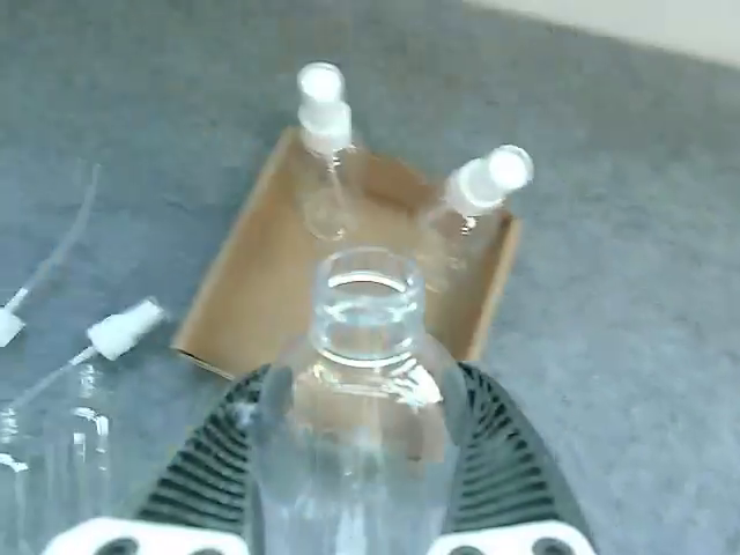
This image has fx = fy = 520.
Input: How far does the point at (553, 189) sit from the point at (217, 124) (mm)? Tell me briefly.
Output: The distance is about 238 mm.
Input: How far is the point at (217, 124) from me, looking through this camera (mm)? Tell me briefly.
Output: Maybe 362 mm.
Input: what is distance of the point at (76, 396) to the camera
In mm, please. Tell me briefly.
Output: Around 304 mm.
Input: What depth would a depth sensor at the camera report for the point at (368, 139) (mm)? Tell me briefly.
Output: Roughly 367 mm from the viewpoint.
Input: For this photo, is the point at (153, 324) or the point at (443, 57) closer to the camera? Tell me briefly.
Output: The closer one is the point at (153, 324).
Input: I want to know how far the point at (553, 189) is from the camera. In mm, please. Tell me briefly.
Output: It's 367 mm away.
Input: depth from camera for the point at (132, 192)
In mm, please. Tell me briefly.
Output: 343 mm, roughly.
